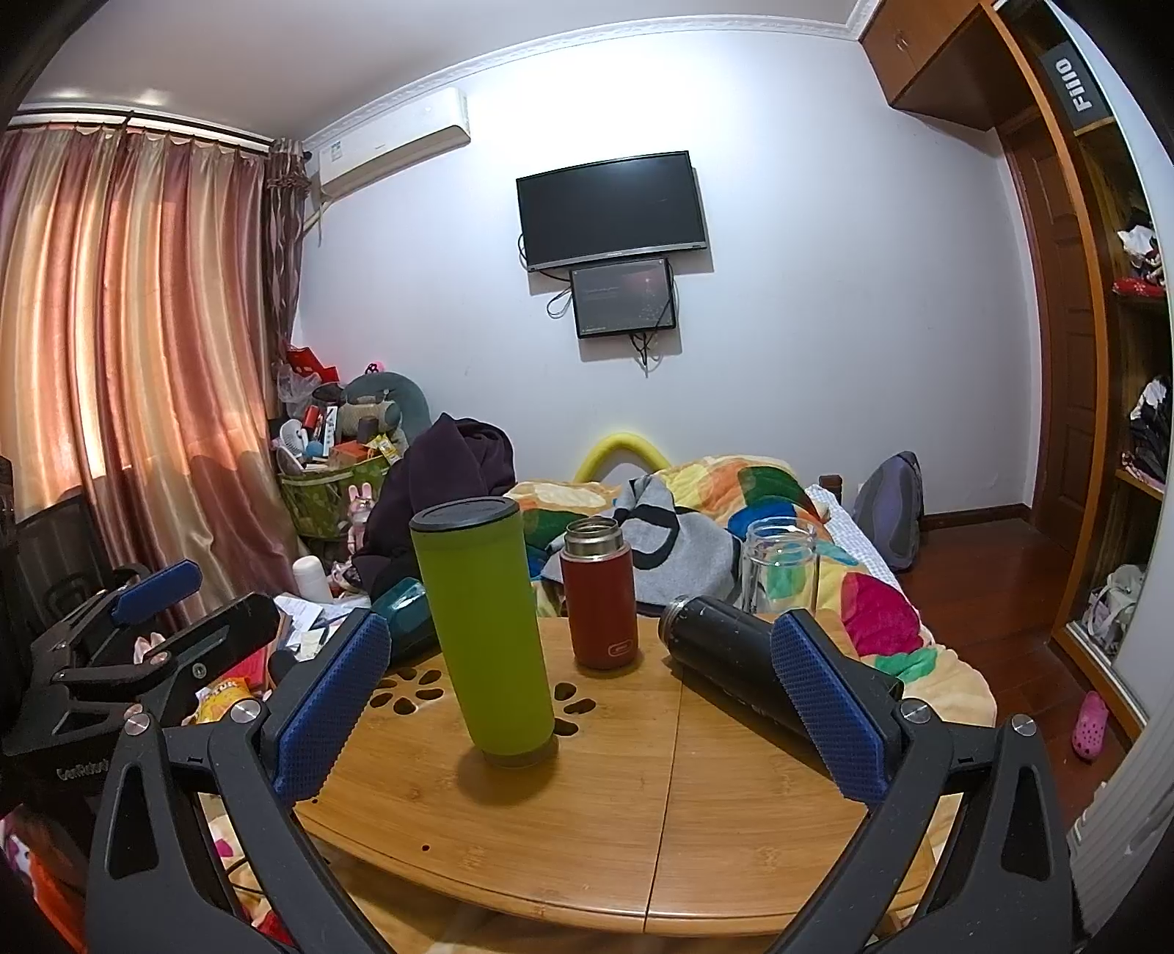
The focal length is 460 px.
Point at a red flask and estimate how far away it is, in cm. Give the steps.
Position in the image: (598, 595)
Endpoints: (565, 600), (634, 590)
Span in pixels = √((634 - 565)² + (600 - 590)²) = 70 px
Actual span ≈ 5.9 cm
Depth = focal length × actual span / span in pixels = 460 × 5.9 / 70 = 38.8 cm
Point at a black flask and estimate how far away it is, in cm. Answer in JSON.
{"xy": [742, 660], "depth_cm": 29.1}
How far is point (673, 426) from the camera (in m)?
1.860
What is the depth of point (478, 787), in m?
0.252
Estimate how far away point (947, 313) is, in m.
1.403
